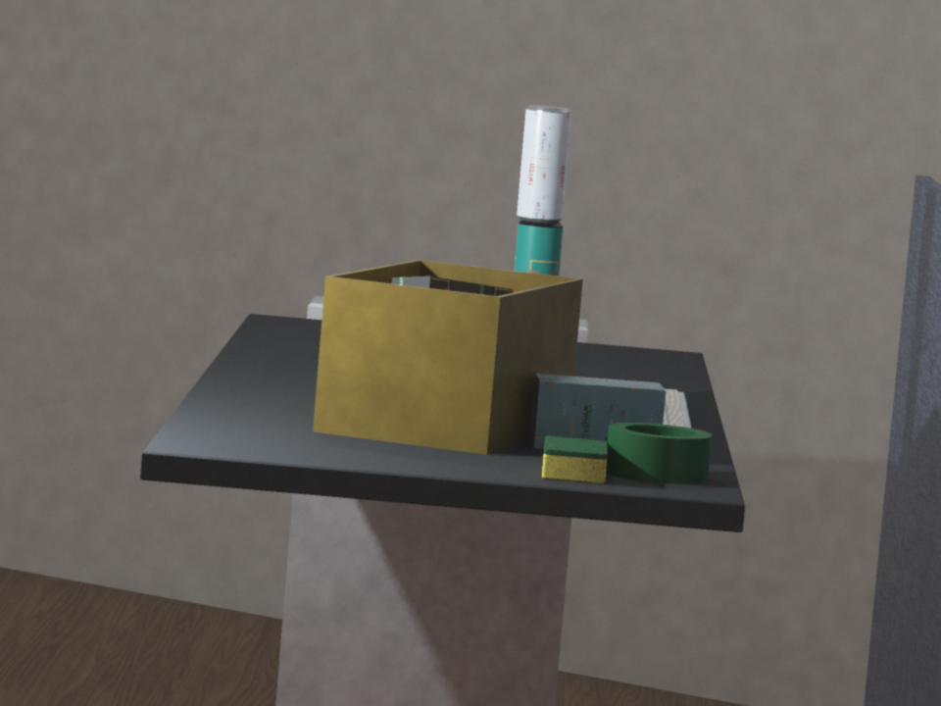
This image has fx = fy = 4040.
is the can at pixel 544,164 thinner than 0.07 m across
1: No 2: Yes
2
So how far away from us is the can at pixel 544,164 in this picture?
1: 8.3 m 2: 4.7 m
2
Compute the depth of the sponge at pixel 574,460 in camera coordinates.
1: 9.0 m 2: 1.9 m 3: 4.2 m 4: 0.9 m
3
